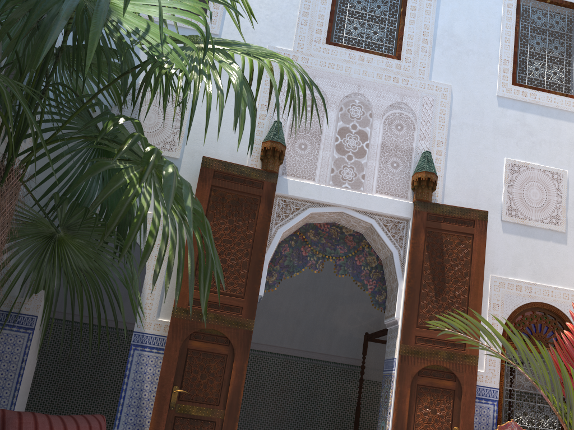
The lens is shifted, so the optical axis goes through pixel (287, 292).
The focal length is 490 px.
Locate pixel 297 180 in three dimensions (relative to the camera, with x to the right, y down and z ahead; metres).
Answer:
(0.08, -0.87, 3.79)

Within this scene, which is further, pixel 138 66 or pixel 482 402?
pixel 482 402

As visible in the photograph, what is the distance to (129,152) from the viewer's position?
2.47 m

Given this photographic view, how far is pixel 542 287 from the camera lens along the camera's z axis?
12.7 ft

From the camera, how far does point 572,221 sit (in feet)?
13.2

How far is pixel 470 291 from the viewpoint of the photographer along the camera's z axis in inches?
145

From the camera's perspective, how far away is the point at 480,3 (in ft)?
14.2

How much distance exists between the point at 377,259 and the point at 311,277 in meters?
2.50

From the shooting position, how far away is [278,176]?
3.78 metres

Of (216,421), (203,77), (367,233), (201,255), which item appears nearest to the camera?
(203,77)

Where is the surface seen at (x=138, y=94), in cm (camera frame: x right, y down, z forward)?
(-69, -93, 229)

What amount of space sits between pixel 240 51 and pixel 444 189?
2.16 metres

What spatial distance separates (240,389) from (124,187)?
156cm

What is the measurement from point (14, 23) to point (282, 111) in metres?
2.20

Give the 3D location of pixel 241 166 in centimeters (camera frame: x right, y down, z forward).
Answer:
(-34, -94, 365)

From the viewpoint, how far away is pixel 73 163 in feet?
10.9

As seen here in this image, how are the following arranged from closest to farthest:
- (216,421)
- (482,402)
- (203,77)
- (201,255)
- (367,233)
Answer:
1. (203,77)
2. (201,255)
3. (216,421)
4. (482,402)
5. (367,233)

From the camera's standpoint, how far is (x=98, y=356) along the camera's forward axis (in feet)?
19.7

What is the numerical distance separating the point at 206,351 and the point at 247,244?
82 centimetres

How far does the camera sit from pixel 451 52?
4.19 m

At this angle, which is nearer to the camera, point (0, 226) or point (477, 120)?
point (0, 226)

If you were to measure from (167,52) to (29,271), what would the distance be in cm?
191

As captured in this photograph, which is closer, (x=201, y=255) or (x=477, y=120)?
(x=201, y=255)
